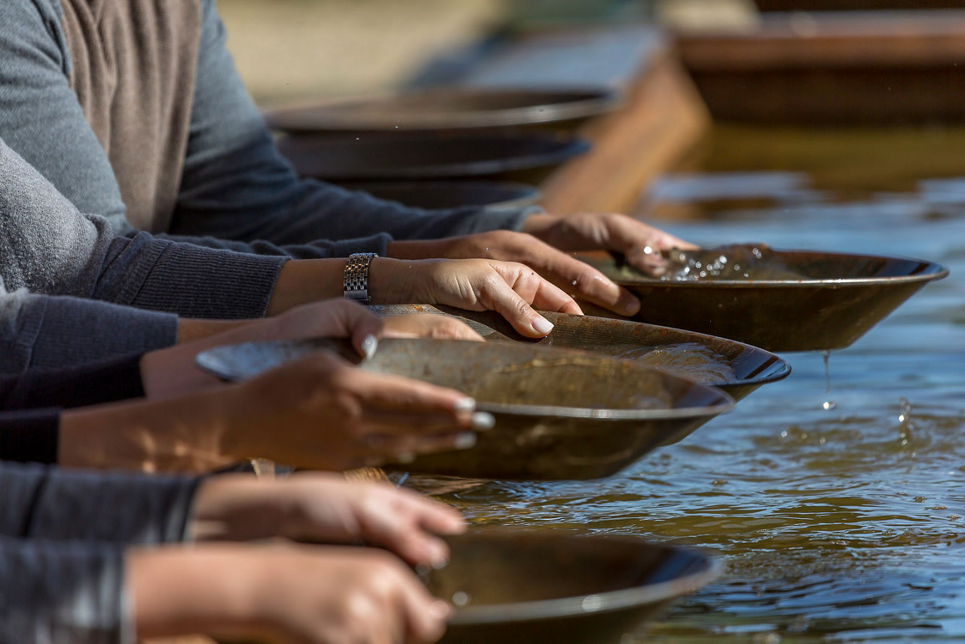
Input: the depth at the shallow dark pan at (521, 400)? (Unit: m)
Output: 1.431
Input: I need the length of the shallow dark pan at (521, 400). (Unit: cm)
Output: 35.0
